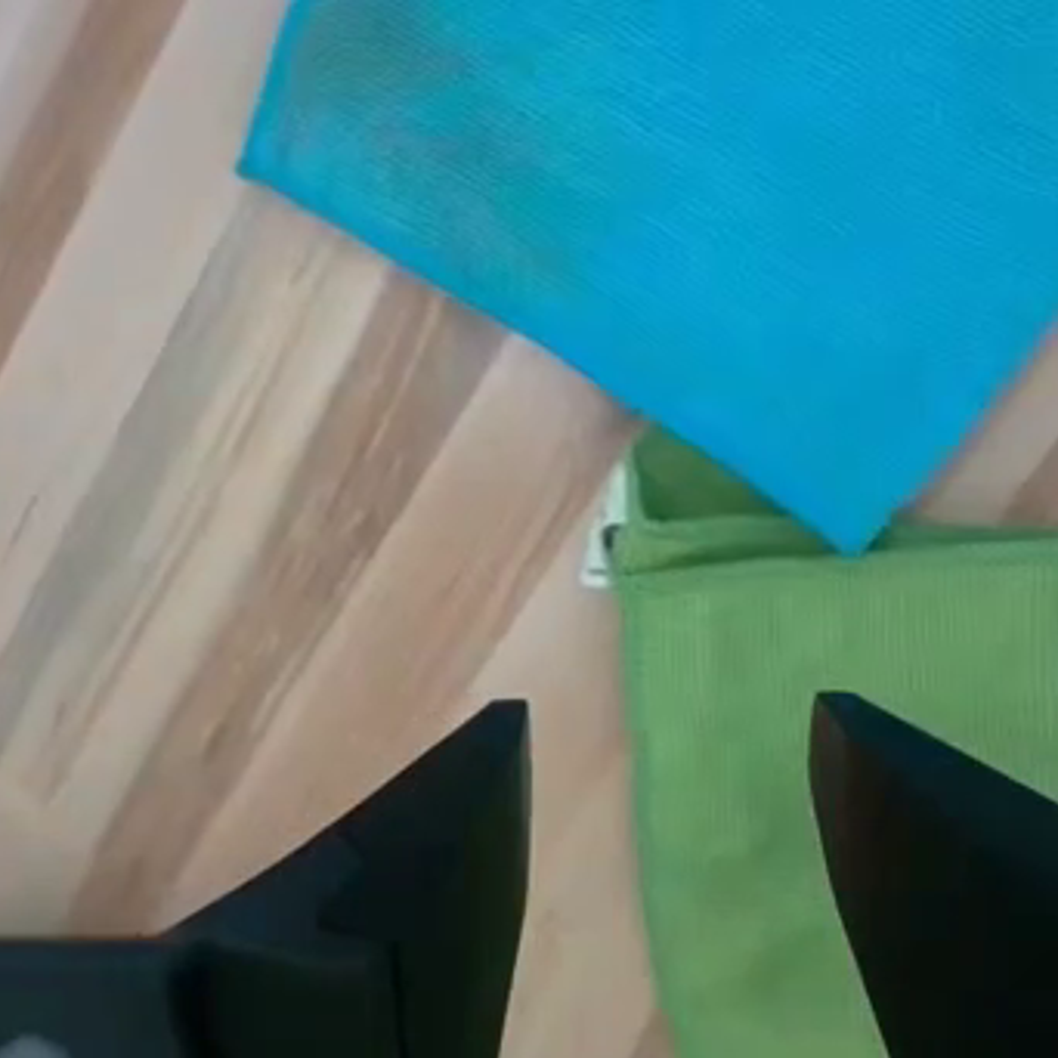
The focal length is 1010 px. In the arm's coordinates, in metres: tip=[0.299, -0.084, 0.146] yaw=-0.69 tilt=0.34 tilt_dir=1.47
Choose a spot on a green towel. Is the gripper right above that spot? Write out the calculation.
Green towel: at (938, 623)
Where the gripper would land: (725, 607)
Offset right in the picture ≈ 0.050 m
Offset up in the picture ≈ -0.003 m
Picture right, in the arm's axes = (cos(yaw), sin(yaw)) = (cos(-0.69), sin(-0.69)) = (0.771, -0.637)
Picture up, in the arm's axes = (-sin(yaw), cos(yaw)) = (0.637, 0.771)
Move = offset right × picture right + offset up × picture up = 0.050 × (0.771, -0.637) + (-0.003) × (0.637, 0.771) = (0.037, -0.034) m
New position = tip + move = (0.299, -0.084) + (0.037, -0.034) = (0.336, -0.118) m
Distance to move = √(0.037² + (-0.034)²) = 0.050 m
Lined up (within 0.02 m)? 0.050 ≥ 0.02, so no
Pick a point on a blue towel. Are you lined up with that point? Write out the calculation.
Blue towel: at (787, 202)
Where the gripper would land: (725, 607)
Offset right in the picture ≈ 0.014 m
Offset up in the picture ≈ 0.100 m
Picture right, in the arm's axes = (cos(yaw), sin(yaw)) = (cos(-0.69), sin(-0.69)) = (0.771, -0.637)
Picture up, in the arm's axes = (-sin(yaw), cos(yaw)) = (0.637, 0.771)
Move = offset right × picture right + offset up × picture up = 0.014 × (0.771, -0.637) + 0.100 × (0.637, 0.771) = (0.074, 0.068) m
New position = tip + move = (0.299, -0.084) + (0.074, 0.068) = (0.373, -0.016) m
Distance to move = √(0.074² + 0.068²) = 0.100 m
Lined up (within 0.02 m)? 0.100 ≥ 0.02, so no
